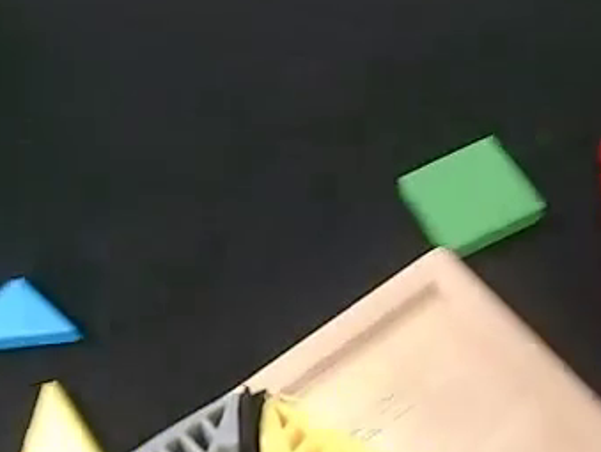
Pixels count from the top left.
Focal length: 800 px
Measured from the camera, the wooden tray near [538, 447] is 22.9 cm away.
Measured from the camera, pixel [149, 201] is 29.6 cm away.
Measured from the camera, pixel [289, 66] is 31.9 cm away.
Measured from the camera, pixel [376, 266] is 26.9 cm away.
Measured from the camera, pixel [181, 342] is 26.4 cm away.
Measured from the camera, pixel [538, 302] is 25.5 cm away.
